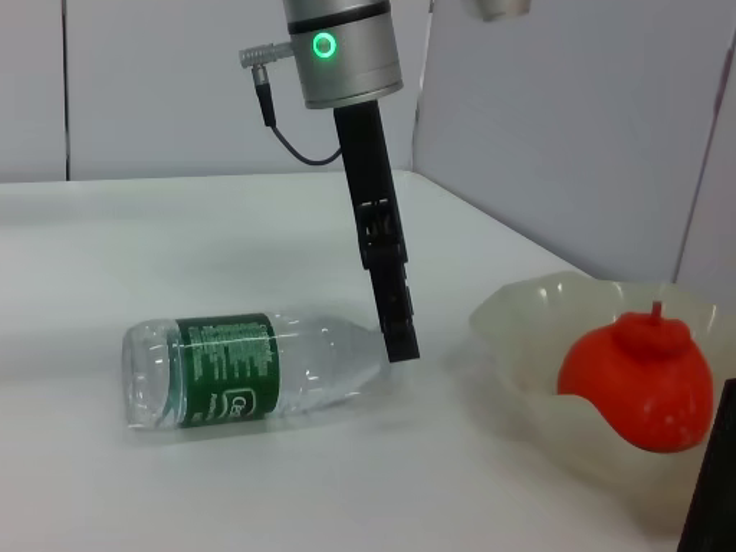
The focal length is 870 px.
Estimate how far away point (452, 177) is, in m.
0.979
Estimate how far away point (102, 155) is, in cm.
93.8
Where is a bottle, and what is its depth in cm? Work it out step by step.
Position in the image: (194, 371)
Edge pixels: (252, 315), (258, 417)
Size in the image = √((258 − 252)² + (417 − 315)²) = 102 px
Actual size ≈ 5.8 cm
Distance = focal length × actual size ÷ size in the image = 870 × 5.8 ÷ 102 = 49.5 cm
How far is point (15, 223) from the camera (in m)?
0.790
